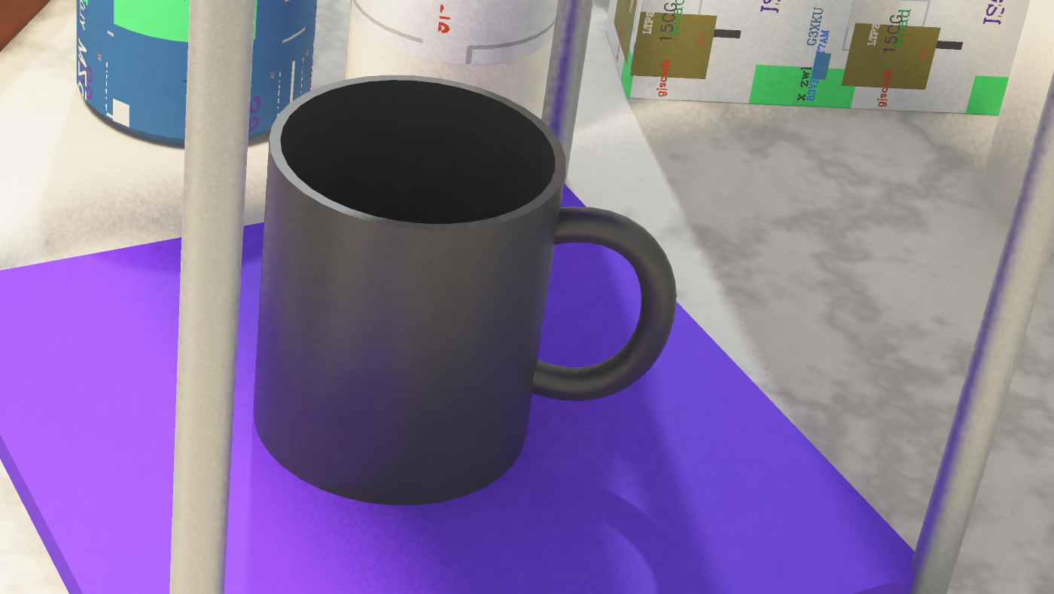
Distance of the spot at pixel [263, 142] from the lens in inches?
30.9 in

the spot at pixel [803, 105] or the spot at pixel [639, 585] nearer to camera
The spot at pixel [639, 585]

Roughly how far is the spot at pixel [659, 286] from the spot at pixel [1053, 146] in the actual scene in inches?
4.8 in

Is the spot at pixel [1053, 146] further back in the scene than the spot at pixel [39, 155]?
No

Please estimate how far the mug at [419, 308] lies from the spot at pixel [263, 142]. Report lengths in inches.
9.0 in

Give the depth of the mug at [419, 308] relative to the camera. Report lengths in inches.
22.7 in

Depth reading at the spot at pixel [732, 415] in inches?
26.3 in

